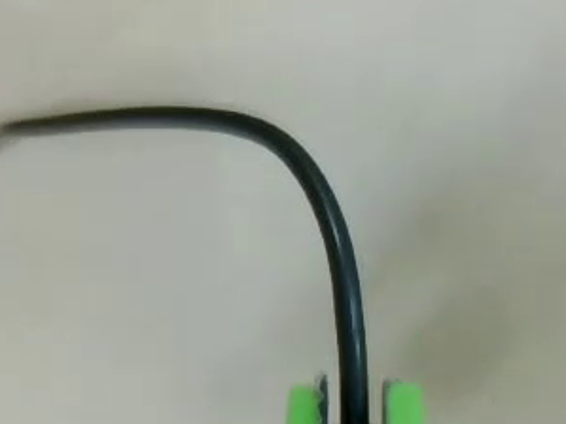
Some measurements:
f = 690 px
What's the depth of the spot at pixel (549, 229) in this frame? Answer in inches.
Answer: Around 9.9 in
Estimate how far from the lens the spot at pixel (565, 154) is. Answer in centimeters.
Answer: Around 24.5 cm
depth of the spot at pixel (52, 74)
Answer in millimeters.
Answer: Around 287 mm
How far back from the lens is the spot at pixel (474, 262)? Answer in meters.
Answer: Around 0.261 m
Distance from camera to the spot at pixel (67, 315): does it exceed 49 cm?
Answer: No
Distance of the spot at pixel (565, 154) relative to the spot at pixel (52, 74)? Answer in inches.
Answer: Around 8.5 in
